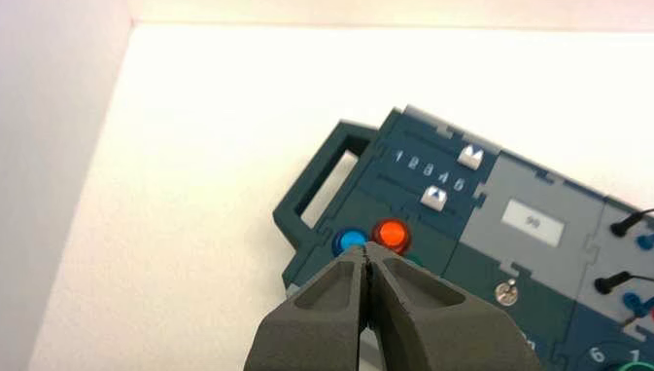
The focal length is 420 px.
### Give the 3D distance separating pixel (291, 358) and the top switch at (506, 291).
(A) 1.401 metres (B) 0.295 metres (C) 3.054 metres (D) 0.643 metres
(B)

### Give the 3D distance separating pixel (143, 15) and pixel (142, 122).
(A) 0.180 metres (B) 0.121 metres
(A)

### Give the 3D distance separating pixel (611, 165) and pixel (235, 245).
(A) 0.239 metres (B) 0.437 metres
(B)

